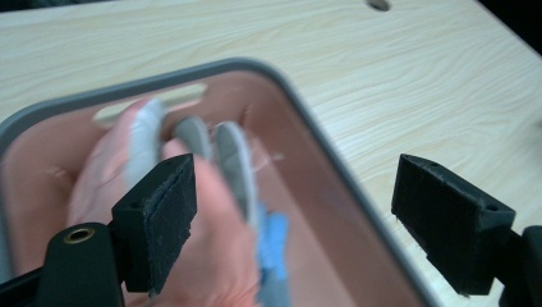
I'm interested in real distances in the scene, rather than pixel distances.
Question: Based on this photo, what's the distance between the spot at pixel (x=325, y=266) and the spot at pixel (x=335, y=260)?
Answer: It comes to 0.6 in.

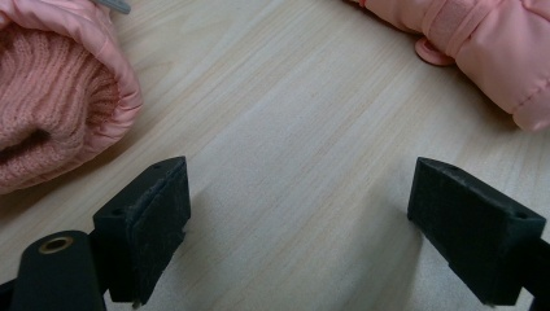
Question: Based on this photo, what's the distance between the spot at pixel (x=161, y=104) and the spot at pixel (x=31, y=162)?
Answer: It comes to 2.2 in.

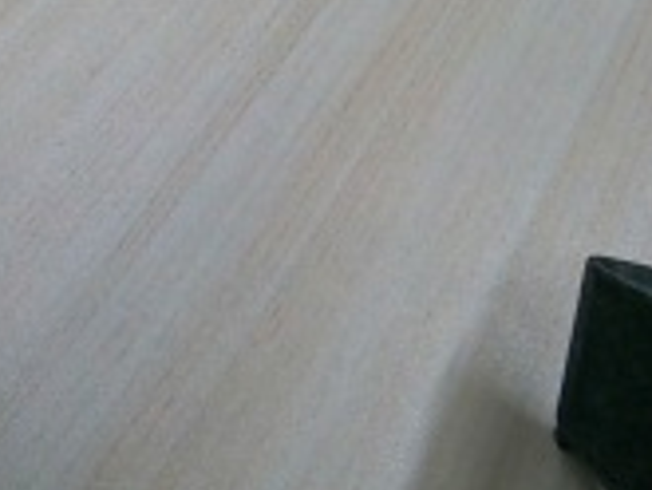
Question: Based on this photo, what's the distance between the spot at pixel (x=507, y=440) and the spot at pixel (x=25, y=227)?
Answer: It comes to 2.6 in.

